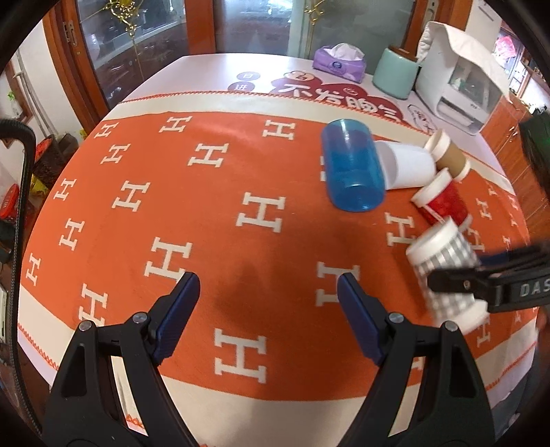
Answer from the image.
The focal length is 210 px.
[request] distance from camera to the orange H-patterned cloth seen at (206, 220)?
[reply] about 22.6 centimetres
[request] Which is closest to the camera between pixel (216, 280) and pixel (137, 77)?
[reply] pixel (216, 280)
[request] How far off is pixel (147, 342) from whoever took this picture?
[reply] about 6.2 centimetres
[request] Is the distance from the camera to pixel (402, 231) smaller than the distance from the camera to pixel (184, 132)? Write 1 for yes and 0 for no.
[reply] 1
